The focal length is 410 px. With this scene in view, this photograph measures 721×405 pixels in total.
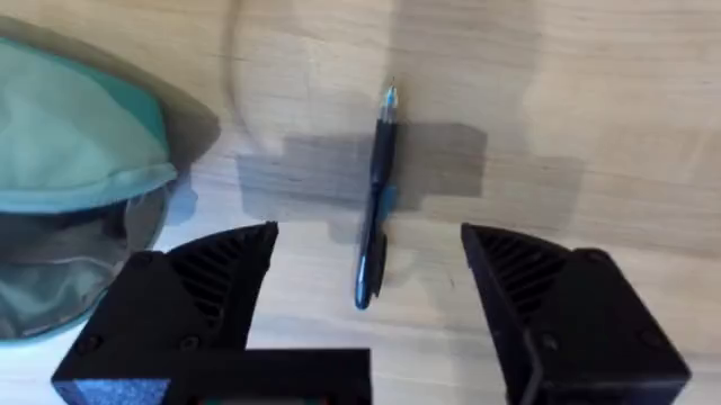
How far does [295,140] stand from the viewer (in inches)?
8.74

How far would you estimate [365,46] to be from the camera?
0.650 feet

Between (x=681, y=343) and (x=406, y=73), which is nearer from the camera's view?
(x=406, y=73)

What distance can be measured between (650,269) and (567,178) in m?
0.090

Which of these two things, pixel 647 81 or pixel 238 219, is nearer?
pixel 647 81

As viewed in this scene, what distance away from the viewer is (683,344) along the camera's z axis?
0.936 ft

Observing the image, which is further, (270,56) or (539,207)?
(539,207)

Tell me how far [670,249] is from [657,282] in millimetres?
26

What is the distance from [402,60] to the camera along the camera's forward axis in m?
0.201

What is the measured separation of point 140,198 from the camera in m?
0.195

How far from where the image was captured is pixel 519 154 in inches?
8.74

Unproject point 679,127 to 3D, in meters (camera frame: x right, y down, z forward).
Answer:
(0.162, -0.036, 0.213)

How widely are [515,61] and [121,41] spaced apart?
191 mm

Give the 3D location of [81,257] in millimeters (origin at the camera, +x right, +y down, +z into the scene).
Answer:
(-138, 29, 200)

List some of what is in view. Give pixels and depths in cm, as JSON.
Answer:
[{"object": "table", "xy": [586, 91], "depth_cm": 20.5}, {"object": "unzipped bag", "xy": [78, 146], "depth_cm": 15.7}, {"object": "black pen", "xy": [374, 214], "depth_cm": 23.6}]

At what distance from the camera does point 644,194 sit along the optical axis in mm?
231

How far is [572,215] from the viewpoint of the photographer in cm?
23.9

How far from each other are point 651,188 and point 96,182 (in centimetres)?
27.1
